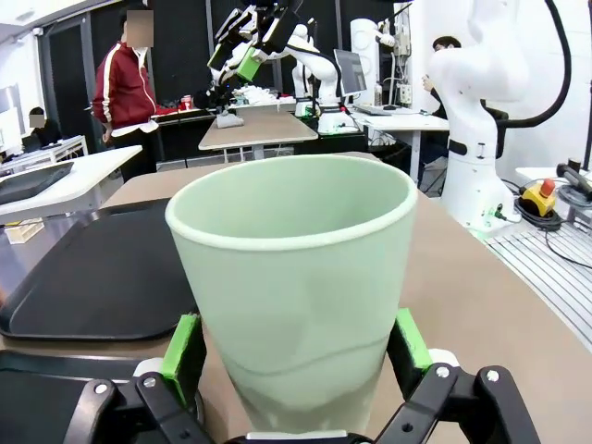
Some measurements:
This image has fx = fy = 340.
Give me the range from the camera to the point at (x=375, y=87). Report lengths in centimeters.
The point at (x=375, y=87) sits about 259.9cm away.

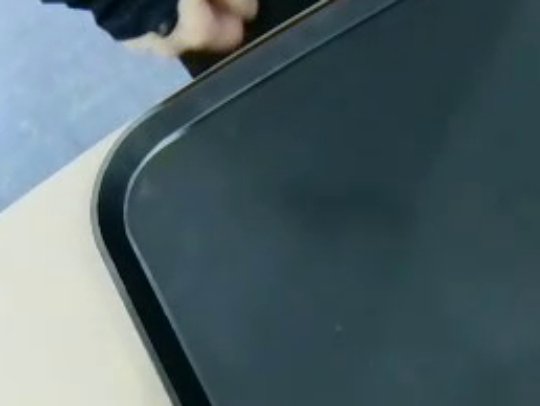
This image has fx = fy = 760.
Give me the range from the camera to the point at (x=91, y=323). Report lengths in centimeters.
The point at (x=91, y=323) sits about 38.9cm away.

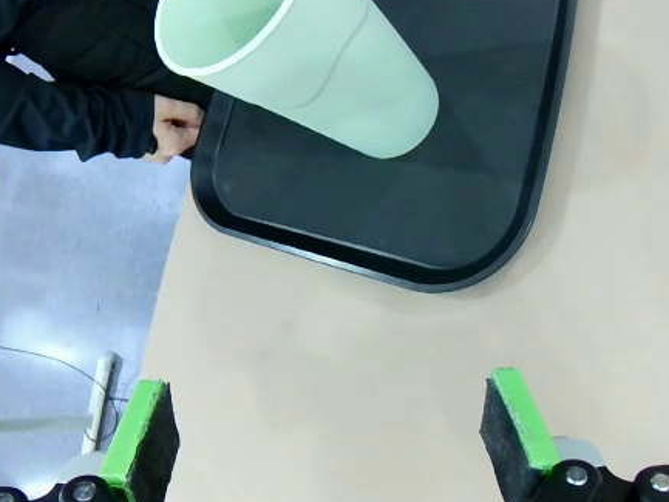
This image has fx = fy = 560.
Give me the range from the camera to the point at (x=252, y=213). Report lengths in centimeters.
The point at (x=252, y=213) sits about 39.1cm away.

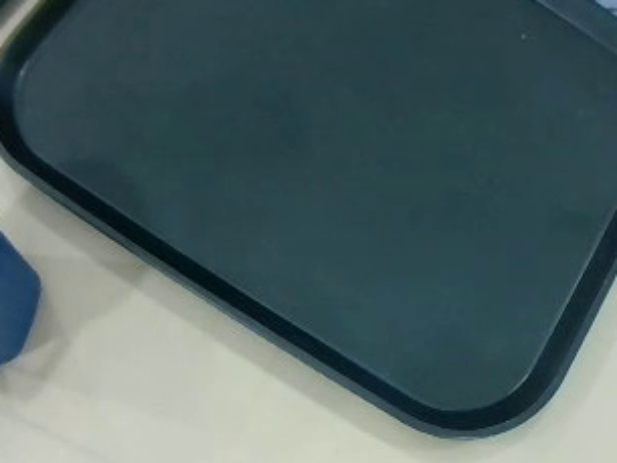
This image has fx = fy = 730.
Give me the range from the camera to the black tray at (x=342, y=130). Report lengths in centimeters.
The black tray at (x=342, y=130) sits about 38.1cm away.

